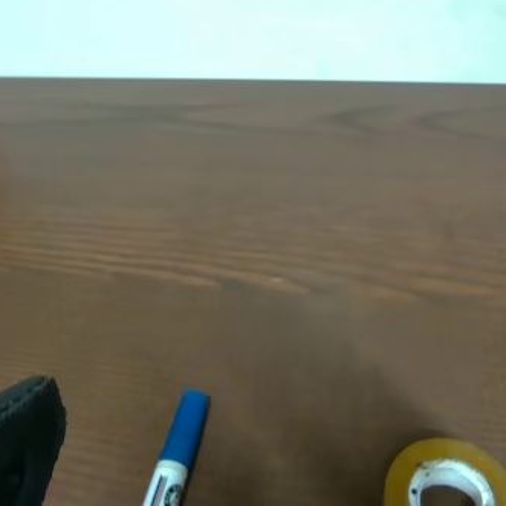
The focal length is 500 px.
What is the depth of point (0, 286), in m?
0.342
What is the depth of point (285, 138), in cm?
48.6
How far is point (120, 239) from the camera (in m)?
0.377
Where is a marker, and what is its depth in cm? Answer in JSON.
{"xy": [175, 465], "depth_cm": 22.5}
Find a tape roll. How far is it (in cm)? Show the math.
Position in the image: (441, 462)
Endpoints: (389, 471), (505, 471)
Apparent size = 505 − 389 = 116 px
True size ≈ 5.0 cm
Depth = focal length × true size ÷ apparent size = 500 × 5.0 ÷ 116 = 21.6 cm
